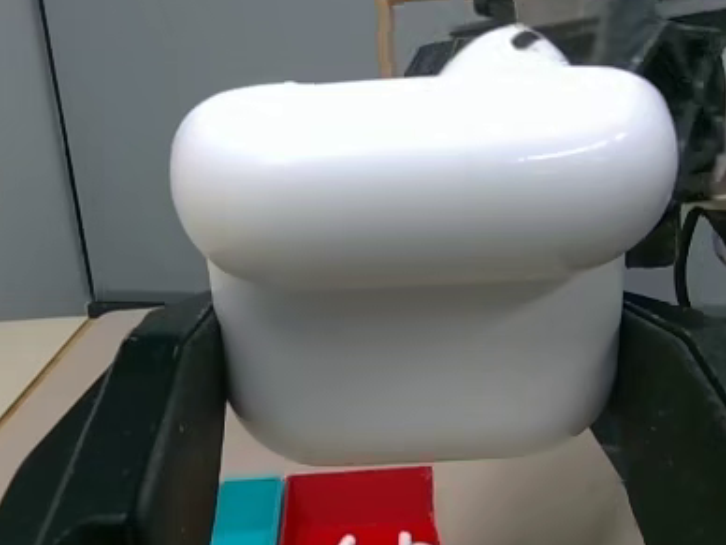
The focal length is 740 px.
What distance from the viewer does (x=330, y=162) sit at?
0.07 meters

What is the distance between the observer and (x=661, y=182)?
72 mm

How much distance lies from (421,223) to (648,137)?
23 millimetres

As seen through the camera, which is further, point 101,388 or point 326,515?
point 326,515

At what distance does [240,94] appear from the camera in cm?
7.6

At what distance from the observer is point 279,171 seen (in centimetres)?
7.0

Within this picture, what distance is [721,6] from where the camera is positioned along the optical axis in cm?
13.2

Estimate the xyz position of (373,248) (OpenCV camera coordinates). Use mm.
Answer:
(1, -2, 72)

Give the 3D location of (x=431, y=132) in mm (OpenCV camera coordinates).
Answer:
(6, -13, 70)

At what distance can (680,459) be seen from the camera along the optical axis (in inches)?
2.92

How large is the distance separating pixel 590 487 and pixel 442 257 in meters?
0.33

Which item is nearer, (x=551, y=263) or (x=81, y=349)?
(x=551, y=263)

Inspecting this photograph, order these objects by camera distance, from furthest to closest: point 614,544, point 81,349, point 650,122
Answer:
point 81,349 > point 614,544 > point 650,122

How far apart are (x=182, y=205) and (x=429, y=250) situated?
25 millimetres

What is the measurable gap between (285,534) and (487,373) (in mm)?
273

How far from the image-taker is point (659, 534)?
0.259 feet

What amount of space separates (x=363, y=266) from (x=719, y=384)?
36 millimetres

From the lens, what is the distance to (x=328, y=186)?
0.07 metres

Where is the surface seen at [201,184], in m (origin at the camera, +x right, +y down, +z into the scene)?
(-0.016, -0.009, 0.072)

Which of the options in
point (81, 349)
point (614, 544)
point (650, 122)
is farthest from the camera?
point (81, 349)

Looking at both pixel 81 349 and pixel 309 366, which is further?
pixel 81 349

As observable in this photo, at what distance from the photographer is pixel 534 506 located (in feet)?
1.18
